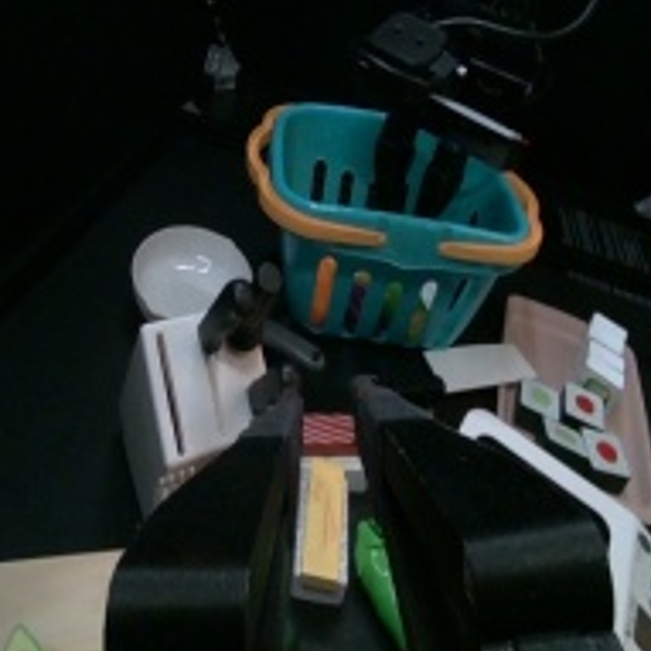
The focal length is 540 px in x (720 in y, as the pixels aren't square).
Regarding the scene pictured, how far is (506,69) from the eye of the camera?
42.8 centimetres

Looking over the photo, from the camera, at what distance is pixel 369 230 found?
0.441m

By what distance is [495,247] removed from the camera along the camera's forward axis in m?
0.453

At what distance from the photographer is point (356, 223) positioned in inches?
17.32

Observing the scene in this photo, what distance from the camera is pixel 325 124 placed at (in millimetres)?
567

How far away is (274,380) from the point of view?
0.341m

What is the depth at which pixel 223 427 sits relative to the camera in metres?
0.333

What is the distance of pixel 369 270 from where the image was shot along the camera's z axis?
0.471m
